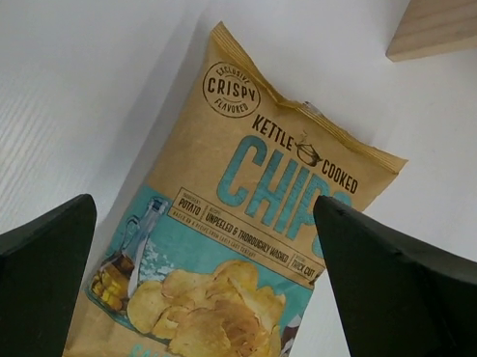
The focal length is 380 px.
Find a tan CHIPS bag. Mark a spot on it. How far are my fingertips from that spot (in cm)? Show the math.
Where the fingertips would meet: pixel (207, 202), depth: about 14.9 cm
Tan CHIPS bag: pixel (198, 293), depth: about 25.7 cm
Ahead = object depth - fingertip depth = 25.7 - 14.9 = 10.8 cm
Right of the fingertips: about -0.7 cm
Down from the fingertips: about 7.7 cm
Straight-line distance = sqrt(ahead^2 + right^2 + down^2) = sqrt(10.8^2 + (-0.7)^2 + 7.7^2) = 13.3 cm
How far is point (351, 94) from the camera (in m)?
0.368
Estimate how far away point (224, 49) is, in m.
0.285
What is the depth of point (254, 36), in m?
0.331
